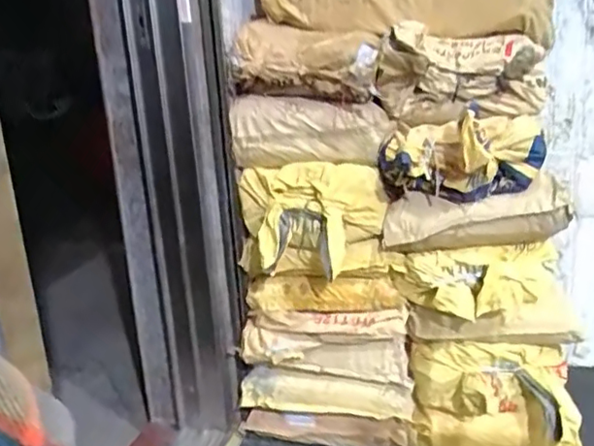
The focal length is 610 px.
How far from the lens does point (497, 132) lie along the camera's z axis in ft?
4.945

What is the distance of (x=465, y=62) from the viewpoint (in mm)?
1502

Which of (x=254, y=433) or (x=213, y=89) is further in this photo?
(x=254, y=433)

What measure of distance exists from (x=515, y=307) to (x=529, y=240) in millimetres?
173

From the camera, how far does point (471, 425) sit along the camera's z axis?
1.604 m

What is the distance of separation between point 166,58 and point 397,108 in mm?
607

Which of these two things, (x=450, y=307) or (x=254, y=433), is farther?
(x=254, y=433)

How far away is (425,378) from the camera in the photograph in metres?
1.639

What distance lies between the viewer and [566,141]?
2.007m

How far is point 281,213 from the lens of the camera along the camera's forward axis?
1.546 metres

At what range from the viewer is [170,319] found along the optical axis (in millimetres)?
1803

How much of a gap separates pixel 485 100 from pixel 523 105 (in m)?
0.126

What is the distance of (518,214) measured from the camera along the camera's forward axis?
1.469 m

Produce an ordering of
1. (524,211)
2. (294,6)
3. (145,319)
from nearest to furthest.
(524,211), (294,6), (145,319)

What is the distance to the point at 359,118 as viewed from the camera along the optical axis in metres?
1.532

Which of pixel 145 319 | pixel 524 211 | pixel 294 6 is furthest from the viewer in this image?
pixel 145 319

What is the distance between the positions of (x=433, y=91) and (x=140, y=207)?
865mm

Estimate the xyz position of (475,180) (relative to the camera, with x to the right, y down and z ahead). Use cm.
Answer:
(41.0, -9.7, 140.4)

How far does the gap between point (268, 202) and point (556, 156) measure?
3.531 ft

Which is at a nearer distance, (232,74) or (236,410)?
(232,74)

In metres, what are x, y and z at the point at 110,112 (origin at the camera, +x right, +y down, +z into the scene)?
(-0.527, -0.311, 1.721)

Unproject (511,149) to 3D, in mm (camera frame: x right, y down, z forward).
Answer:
(495, -170, 1413)

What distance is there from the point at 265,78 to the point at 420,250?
59.9 cm
